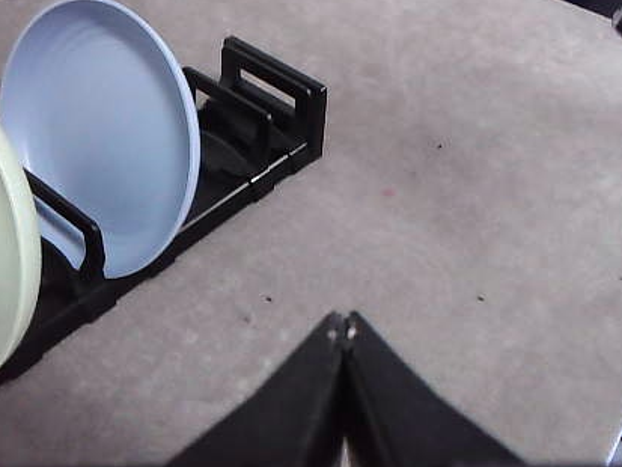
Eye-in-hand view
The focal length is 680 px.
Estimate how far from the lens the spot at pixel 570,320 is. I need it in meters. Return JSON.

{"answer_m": 0.526}

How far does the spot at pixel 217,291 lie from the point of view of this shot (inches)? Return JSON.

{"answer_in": 20.8}

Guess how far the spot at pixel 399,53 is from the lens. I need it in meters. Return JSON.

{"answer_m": 0.777}

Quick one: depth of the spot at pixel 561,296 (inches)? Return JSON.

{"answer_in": 21.3}

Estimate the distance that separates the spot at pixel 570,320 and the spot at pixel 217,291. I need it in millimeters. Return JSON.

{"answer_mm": 273}

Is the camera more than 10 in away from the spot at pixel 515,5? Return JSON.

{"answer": true}

